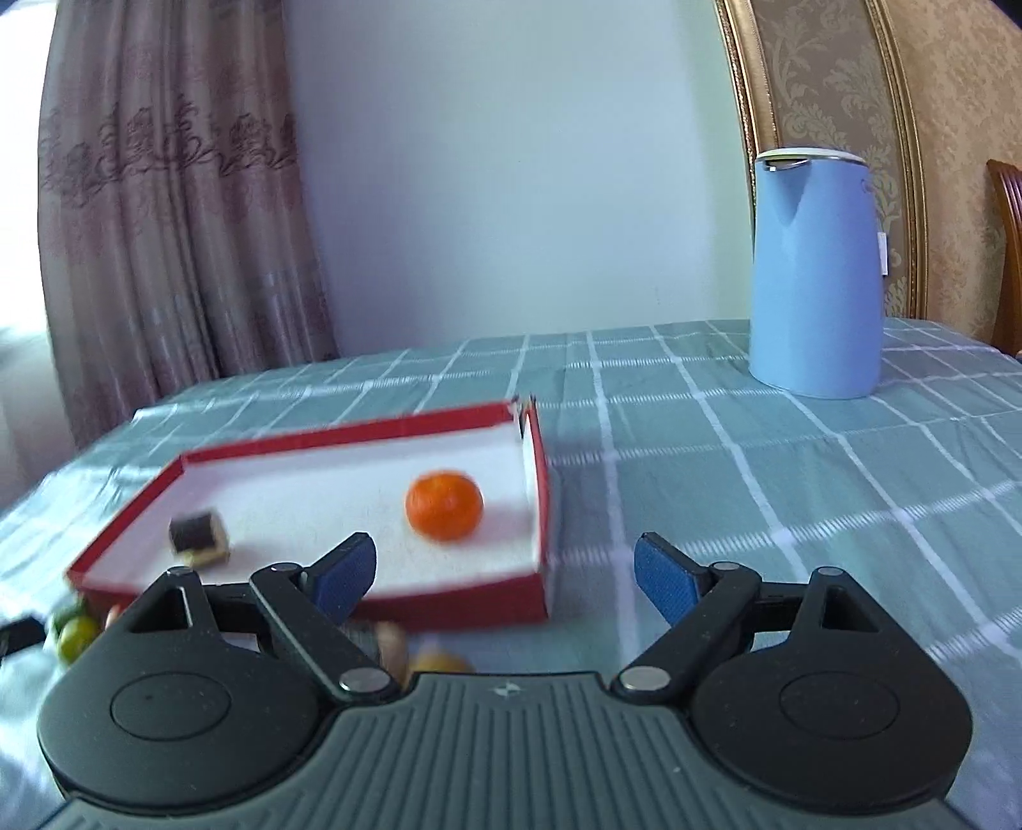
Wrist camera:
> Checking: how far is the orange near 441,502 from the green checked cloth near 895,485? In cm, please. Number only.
29.3
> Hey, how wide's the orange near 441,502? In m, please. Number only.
0.044
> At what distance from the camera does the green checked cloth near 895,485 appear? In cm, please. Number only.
23.5
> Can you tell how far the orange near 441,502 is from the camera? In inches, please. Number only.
10.2
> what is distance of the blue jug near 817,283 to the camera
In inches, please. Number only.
13.6
